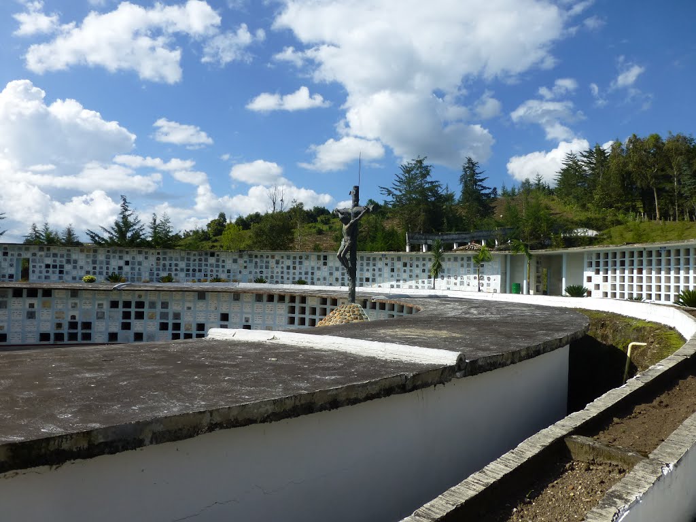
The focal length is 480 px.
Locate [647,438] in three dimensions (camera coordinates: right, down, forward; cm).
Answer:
(181, 107, 290)

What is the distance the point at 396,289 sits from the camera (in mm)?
16484

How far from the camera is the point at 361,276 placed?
2331 cm

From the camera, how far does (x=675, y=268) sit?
14.3 m

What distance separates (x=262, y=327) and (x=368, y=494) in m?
11.6

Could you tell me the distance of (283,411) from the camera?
266 cm

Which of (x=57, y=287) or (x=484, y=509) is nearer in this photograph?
(x=484, y=509)

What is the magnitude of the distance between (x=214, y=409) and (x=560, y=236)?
27.8 metres

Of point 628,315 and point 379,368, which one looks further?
point 628,315

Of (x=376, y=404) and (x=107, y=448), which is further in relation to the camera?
(x=376, y=404)

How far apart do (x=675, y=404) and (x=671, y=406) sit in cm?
6

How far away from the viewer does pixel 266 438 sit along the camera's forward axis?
105 inches

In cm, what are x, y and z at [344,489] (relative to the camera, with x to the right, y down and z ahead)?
(-2, 141, 296)

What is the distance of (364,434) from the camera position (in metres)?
3.14

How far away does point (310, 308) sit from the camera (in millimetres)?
13867

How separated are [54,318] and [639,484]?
1525cm

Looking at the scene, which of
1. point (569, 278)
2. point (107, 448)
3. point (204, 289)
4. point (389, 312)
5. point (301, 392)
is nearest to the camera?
point (107, 448)

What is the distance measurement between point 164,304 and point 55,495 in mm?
12784

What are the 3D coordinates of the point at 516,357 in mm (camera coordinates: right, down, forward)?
(1575, 900, 4496)

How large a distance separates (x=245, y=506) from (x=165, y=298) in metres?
12.7

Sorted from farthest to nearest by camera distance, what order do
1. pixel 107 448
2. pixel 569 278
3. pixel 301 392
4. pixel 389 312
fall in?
pixel 569 278 > pixel 389 312 > pixel 301 392 > pixel 107 448

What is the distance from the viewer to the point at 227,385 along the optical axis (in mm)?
3014

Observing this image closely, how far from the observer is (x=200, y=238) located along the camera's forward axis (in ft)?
142
